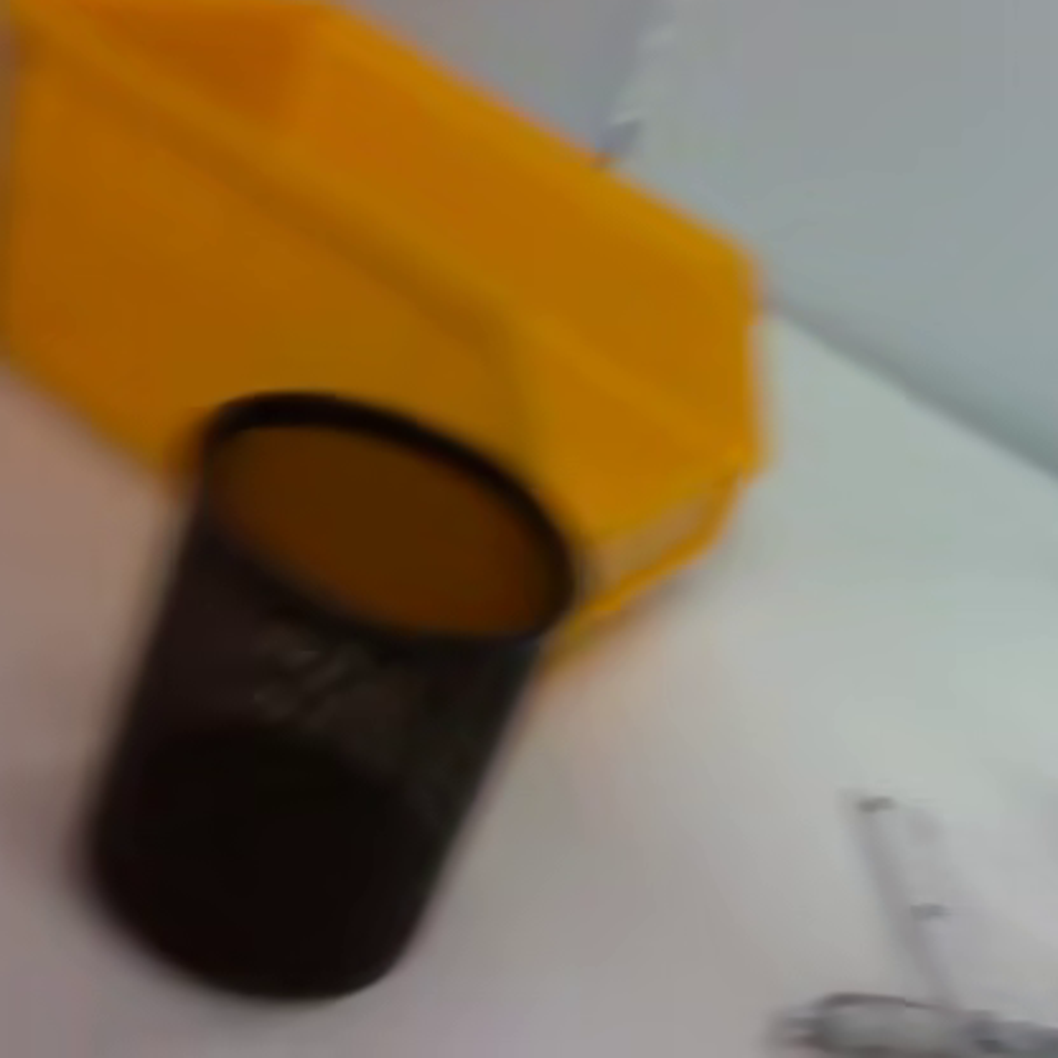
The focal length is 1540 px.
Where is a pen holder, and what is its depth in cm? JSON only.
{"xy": [324, 690], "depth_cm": 29.3}
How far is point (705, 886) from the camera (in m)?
0.422
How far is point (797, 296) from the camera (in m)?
0.829
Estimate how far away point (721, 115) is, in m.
0.810
